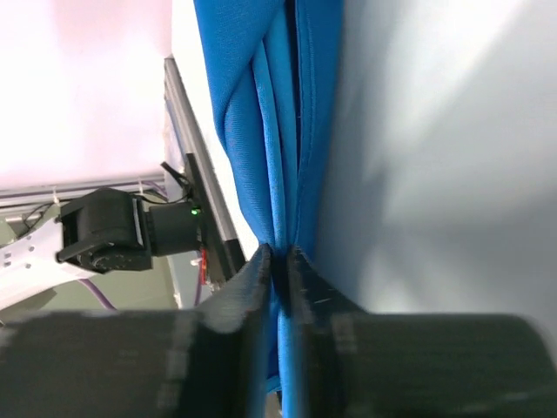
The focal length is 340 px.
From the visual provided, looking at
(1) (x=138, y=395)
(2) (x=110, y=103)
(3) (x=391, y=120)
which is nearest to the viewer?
(1) (x=138, y=395)

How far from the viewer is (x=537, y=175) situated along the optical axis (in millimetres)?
88

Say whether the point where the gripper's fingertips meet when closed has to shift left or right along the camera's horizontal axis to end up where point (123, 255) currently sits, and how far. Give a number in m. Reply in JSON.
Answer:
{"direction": "left", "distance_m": 0.166}

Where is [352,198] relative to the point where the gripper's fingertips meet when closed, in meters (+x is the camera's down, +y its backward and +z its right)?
(-0.023, -0.011, 0.034)

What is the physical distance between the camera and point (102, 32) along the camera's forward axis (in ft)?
1.621

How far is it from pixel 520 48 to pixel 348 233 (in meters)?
0.100

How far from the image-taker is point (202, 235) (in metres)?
0.407

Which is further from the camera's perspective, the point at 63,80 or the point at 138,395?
the point at 63,80

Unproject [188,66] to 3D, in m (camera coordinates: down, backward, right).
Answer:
(-0.182, -0.427, -0.119)

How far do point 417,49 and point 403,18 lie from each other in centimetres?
1.4

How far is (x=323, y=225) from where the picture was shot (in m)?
0.188

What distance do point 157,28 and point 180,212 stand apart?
0.310 metres

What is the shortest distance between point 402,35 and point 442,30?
0.017 meters

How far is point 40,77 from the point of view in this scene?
510mm

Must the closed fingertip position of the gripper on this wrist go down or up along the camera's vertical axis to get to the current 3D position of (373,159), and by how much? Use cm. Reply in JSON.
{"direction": "up", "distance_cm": 3.9}

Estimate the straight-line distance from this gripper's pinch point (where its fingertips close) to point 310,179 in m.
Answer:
0.035

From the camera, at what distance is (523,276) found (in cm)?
9.5

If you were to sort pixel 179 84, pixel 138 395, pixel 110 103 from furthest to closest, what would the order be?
pixel 110 103
pixel 179 84
pixel 138 395

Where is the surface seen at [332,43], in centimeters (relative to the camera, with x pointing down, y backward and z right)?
(-7.1, -14.2, 2.1)

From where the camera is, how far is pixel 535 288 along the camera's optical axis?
0.093 metres

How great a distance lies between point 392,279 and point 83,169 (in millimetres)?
693

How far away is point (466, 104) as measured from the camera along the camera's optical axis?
0.104 metres

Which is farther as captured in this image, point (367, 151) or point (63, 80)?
point (63, 80)

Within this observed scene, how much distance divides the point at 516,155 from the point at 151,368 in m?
0.102

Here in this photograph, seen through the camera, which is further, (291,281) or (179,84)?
(179,84)

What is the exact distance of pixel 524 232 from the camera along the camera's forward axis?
93 millimetres

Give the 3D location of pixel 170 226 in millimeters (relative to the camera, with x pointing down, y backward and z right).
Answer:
(18, -393, -130)
